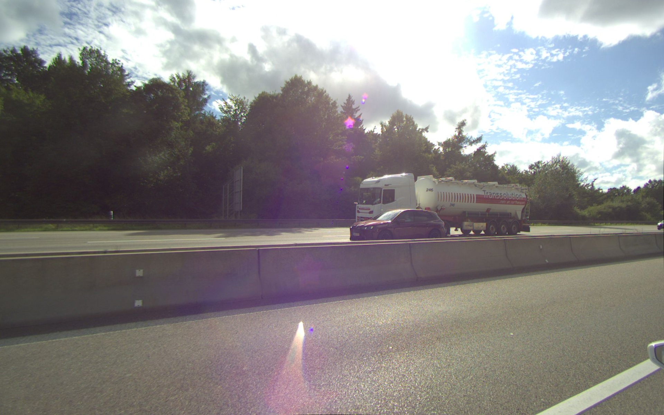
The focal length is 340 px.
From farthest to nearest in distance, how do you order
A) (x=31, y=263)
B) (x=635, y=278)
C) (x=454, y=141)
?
1. (x=454, y=141)
2. (x=635, y=278)
3. (x=31, y=263)

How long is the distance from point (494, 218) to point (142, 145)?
34.9 m

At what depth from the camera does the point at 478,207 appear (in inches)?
963

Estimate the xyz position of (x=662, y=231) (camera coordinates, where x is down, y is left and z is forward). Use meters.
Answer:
(0.94, -14.87, 15.46)

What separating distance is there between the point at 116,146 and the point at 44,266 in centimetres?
3648

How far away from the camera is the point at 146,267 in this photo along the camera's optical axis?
5070 millimetres

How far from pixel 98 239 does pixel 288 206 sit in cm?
2284

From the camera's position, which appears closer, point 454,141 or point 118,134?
point 118,134

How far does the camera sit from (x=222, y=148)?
52362mm

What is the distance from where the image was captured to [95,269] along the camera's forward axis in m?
4.74

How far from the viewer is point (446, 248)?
27.2 ft

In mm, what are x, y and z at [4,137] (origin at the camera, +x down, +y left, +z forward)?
(-7398, 34861, 35986)

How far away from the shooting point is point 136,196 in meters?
41.2

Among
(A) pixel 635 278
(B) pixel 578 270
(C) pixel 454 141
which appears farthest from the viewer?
(C) pixel 454 141

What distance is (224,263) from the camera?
18.3ft

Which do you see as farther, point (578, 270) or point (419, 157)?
point (419, 157)

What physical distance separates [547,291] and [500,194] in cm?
2063

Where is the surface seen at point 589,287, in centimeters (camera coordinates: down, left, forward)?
(153, -523, 699)

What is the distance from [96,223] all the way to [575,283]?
31.2 metres

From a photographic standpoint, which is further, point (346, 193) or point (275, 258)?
point (346, 193)

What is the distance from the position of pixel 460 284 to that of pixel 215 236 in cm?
1422

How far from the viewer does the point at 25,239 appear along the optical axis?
14.8 metres

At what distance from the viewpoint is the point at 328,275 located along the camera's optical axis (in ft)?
21.3
